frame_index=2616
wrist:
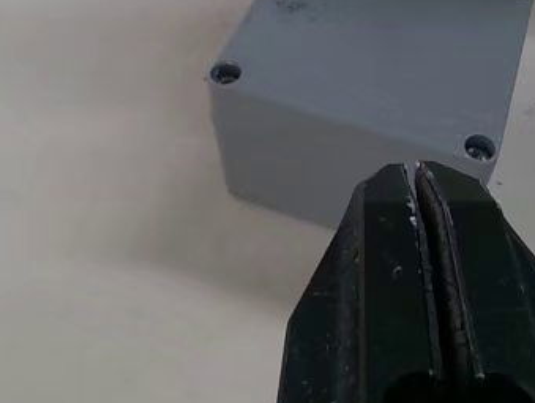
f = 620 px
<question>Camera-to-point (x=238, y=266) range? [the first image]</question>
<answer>0.190 metres.</answer>
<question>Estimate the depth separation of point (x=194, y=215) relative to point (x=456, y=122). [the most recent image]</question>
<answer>0.053 metres.</answer>
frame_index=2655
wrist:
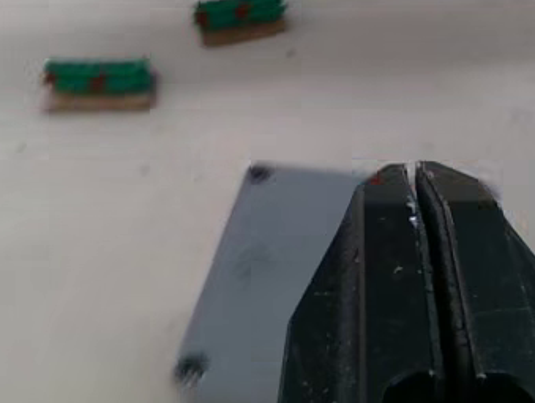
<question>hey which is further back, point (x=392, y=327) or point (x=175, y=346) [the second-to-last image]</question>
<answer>Point (x=175, y=346).</answer>
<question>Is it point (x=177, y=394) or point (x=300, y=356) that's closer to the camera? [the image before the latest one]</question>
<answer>Point (x=300, y=356).</answer>
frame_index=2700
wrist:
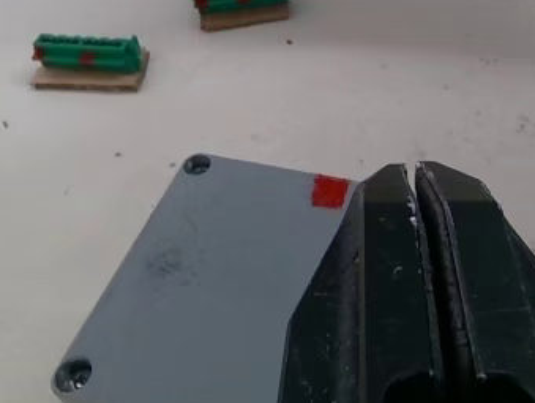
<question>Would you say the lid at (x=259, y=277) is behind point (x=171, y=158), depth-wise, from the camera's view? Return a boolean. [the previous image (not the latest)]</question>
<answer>False</answer>
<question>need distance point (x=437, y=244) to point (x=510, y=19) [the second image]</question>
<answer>0.284 metres.</answer>
